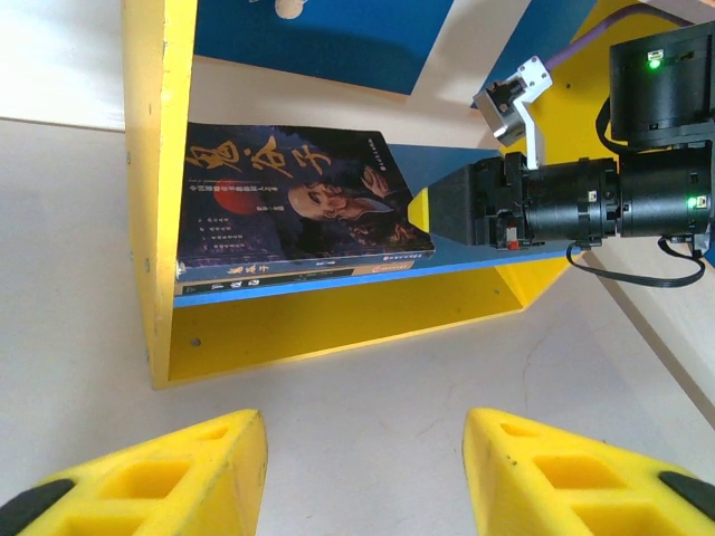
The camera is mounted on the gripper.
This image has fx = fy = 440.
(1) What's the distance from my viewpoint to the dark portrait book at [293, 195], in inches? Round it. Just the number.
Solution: 14
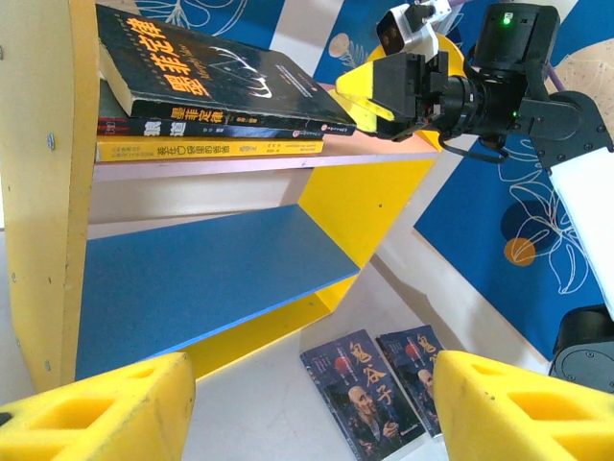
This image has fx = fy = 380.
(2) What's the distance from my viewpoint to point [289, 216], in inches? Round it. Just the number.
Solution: 30
